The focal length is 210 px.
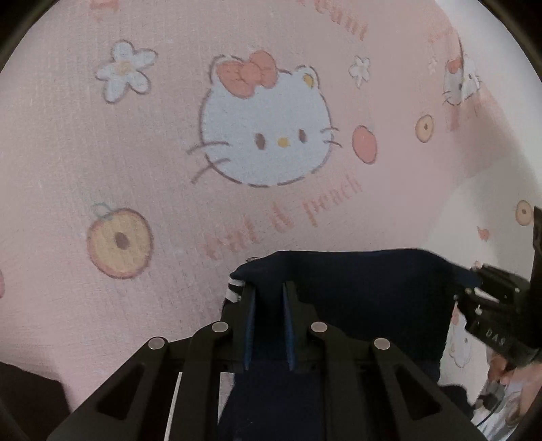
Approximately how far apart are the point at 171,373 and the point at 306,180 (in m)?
0.219

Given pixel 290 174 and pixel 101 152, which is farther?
pixel 290 174

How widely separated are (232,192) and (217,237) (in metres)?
0.045

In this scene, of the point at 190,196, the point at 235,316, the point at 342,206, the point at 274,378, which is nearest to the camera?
the point at 235,316

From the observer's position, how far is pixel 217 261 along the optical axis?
0.182m

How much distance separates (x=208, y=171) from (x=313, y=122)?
144mm

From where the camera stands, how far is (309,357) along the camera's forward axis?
6.5 cm

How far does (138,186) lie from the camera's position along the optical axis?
0.155 m

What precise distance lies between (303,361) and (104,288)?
18.4cm

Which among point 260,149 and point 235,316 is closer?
point 235,316

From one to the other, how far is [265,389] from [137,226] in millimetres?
174

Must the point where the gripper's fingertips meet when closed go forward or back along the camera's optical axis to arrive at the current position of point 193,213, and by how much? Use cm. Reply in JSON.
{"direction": "forward", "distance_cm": 4.8}

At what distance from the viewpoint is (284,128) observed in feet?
0.694

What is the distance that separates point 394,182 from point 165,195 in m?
0.317

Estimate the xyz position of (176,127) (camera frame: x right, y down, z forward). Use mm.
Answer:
(-82, -88, 157)

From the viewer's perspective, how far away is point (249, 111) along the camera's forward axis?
0.611 feet

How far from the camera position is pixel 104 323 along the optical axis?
13.3cm

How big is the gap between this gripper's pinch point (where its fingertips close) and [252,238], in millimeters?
72

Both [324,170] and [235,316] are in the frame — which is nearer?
[235,316]

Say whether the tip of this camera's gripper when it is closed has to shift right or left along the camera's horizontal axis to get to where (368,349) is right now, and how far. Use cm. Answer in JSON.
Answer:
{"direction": "right", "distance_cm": 4.1}

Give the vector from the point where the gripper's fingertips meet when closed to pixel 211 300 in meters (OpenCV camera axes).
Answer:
(-0.051, 0.031, 0.040)

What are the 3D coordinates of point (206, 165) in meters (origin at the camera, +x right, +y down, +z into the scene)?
(-0.057, -0.056, 0.180)

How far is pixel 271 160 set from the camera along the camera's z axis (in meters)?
0.210

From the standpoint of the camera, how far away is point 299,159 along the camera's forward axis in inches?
8.95

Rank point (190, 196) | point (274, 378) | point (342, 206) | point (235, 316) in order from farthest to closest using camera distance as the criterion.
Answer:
point (342, 206) → point (190, 196) → point (274, 378) → point (235, 316)

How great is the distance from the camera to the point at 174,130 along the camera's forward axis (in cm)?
15.7

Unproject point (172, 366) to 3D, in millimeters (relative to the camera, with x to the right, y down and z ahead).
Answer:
(-38, 55, 62)
